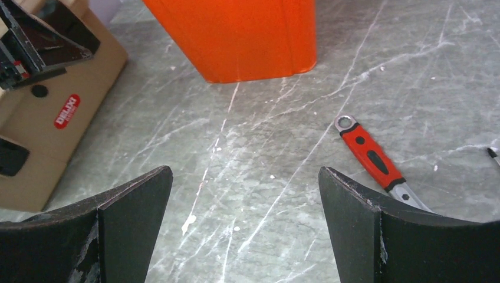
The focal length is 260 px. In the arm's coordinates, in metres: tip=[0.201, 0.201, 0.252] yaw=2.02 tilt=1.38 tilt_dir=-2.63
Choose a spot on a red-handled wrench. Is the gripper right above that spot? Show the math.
Red-handled wrench: at (367, 150)
Going straight down, the gripper lands at: (304, 234)
Offset right in the picture ≈ 0.100 m
Offset up in the picture ≈ 0.109 m
Picture right, in the arm's axes = (cos(yaw), sin(yaw)) = (cos(2.02), sin(2.02)) = (-0.434, 0.901)
Picture up, in the arm's axes = (-sin(yaw), cos(yaw)) = (-0.901, -0.434)
Move = offset right * picture right + offset up * picture up = 0.100 * (-0.434, 0.901) + 0.109 * (-0.901, -0.434) = (-0.142, 0.043) m
Target = tip + move = (0.201, 0.201) + (-0.142, 0.043) = (0.059, 0.244) m
Length of the move = sqrt((-0.142)^2 + 0.043^2) = 0.148 m
Lined up (within 0.02 m)? 0.148 >= 0.02, so no
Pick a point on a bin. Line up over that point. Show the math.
Bin: at (245, 39)
Going straight down, the gripper lands at: (304, 234)
Offset right in the picture ≈ -0.054 m
Offset up in the picture ≈ 0.286 m
Picture right, in the arm's axes = (cos(yaw), sin(yaw)) = (cos(2.02), sin(2.02)) = (-0.434, 0.901)
Picture up, in the arm's axes = (-sin(yaw), cos(yaw)) = (-0.901, -0.434)
Move = offset right * picture right + offset up * picture up = -0.054 * (-0.434, 0.901) + 0.286 * (-0.901, -0.434) = (-0.234, -0.173) m
Target = tip + move = (0.201, 0.201) + (-0.234, -0.173) = (-0.033, 0.028) m
Length of the move = sqrt((-0.234)^2 + (-0.173)^2) = 0.291 m
Lined up to begin with (within 0.02 m)? 0.291 >= 0.02, so no
